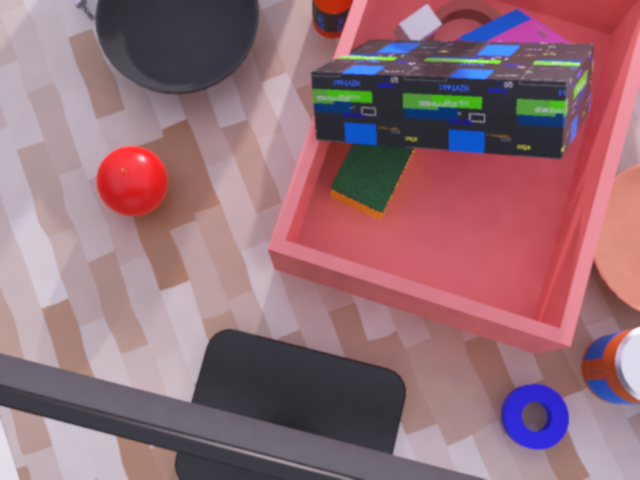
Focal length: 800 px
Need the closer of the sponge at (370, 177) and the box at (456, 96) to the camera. the box
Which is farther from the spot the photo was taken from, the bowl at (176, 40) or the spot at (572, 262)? the bowl at (176, 40)
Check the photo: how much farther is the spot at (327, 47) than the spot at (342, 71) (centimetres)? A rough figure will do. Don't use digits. nineteen centimetres
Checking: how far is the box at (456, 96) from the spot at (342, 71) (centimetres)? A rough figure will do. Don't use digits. eleven centimetres
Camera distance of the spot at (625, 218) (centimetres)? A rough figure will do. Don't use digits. eighty-nine centimetres
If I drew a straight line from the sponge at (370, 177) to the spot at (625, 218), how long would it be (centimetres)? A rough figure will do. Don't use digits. twenty-nine centimetres
